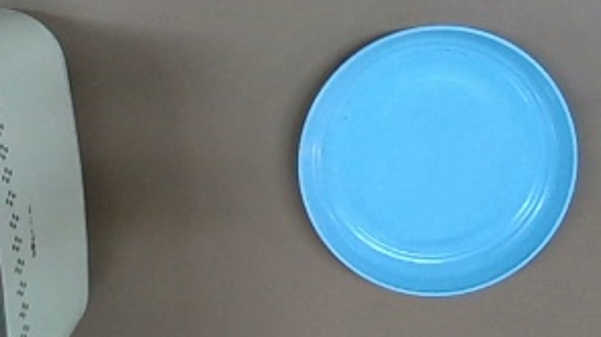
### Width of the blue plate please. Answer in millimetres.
around 199 millimeters

